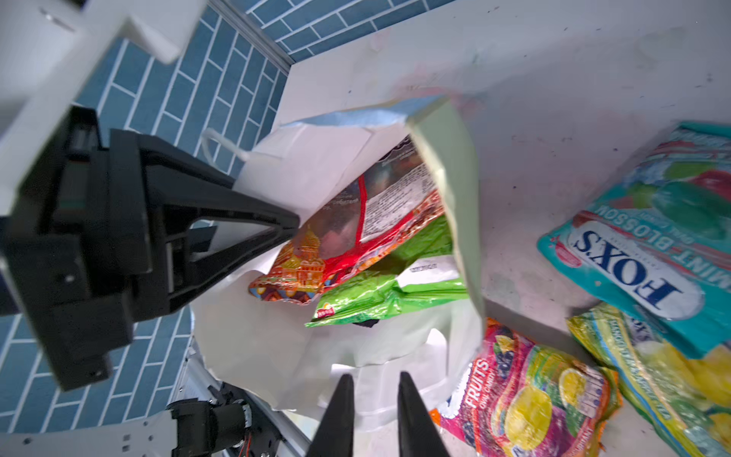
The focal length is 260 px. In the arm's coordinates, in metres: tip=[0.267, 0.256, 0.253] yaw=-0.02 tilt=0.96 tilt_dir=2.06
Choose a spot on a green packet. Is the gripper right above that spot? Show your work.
Green packet: pixel (415, 280)
Where the gripper would land: (490, 353)
Offset right in the picture ≈ -0.016 m
Offset up in the picture ≈ 0.050 m
Picture right, in the arm's axes = (cos(yaw), sin(yaw)) = (cos(-0.02), sin(-0.02)) = (1.000, -0.020)
Picture up, in the arm's axes = (-sin(yaw), cos(yaw)) = (0.020, 1.000)
Move = offset right × picture right + offset up × picture up = -0.016 × (1.000, -0.020) + 0.050 × (0.020, 1.000) = (-0.015, 0.050) m
Goal = tip + move = (0.267, 0.256) + (-0.015, 0.050) = (0.252, 0.306) m
Distance to move = √((-0.015)² + 0.050²) = 0.052 m
Lined up (within 0.02 m)? 0.052 ≥ 0.02, so no
